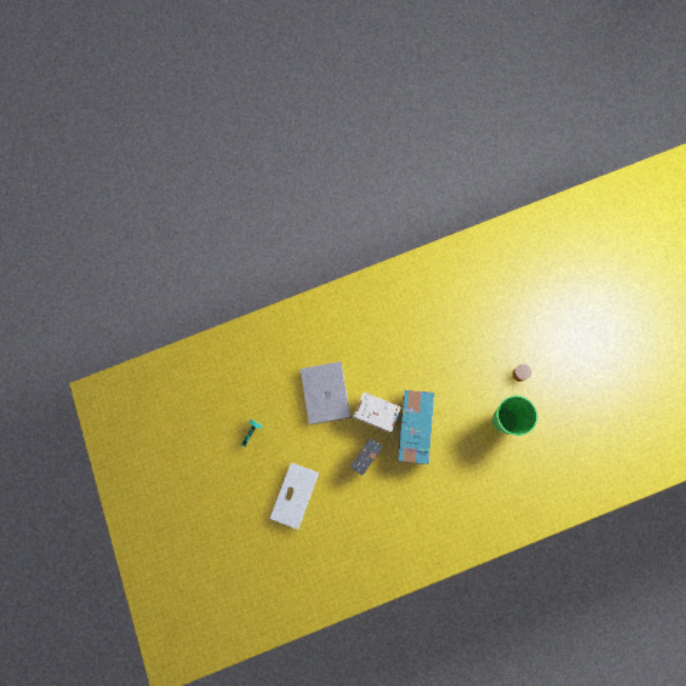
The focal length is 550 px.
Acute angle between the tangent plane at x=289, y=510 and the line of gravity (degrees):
90
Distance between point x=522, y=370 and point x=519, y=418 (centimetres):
9.6
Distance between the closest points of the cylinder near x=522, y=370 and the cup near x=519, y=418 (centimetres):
5.8
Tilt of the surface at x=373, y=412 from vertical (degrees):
90
